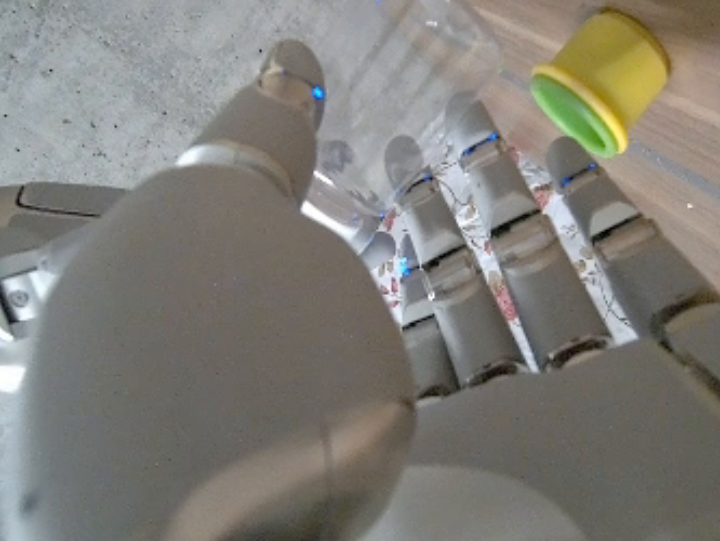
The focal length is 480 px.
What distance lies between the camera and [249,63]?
73.7 centimetres

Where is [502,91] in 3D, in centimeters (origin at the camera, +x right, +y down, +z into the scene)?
(14.3, -16.3, 46.6)

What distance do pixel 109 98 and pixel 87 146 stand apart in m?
0.074

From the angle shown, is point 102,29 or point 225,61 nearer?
point 102,29

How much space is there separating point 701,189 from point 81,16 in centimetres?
70.5

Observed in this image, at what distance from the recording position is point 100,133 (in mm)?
715

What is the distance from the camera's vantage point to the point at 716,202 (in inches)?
10.72

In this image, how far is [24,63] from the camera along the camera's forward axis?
2.094ft

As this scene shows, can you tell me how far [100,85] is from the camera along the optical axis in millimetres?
681

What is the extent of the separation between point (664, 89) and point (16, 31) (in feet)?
2.343

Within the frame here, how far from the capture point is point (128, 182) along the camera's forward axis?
0.768m

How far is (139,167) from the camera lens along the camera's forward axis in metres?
0.761

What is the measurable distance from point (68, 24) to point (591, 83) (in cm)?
67.2

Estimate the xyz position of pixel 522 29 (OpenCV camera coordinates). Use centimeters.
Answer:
(10.3, -14.0, 29.5)

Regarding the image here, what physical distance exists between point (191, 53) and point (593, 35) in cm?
63.5

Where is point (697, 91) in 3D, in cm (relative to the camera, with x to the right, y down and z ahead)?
(14.5, -7.0, 19.4)

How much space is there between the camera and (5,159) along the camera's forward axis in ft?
2.262

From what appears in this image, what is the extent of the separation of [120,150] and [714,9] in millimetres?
758

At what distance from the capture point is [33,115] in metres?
0.674
